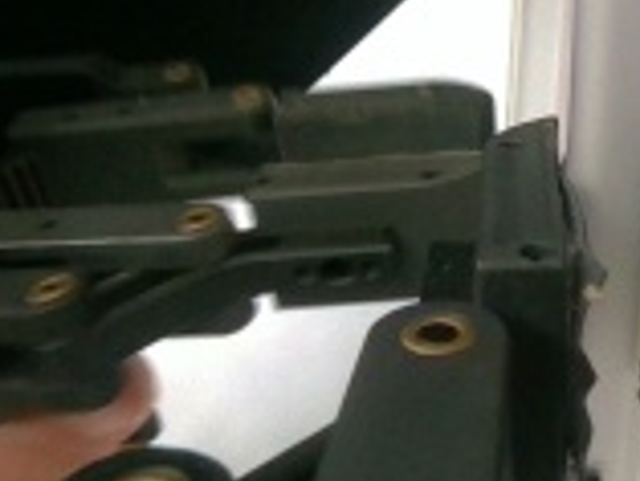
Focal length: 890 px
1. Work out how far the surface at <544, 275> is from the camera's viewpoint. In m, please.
0.074 meters.
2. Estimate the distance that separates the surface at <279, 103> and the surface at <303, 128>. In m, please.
0.008 meters.
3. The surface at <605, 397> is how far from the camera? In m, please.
0.089 meters.
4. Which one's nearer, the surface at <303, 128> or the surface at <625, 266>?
The surface at <625, 266>.
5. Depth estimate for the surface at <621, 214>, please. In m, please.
0.084 meters.
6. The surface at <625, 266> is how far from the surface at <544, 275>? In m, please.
0.016 meters.
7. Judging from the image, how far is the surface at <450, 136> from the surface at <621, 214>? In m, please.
0.072 meters.
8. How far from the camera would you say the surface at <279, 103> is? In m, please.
0.169 meters.
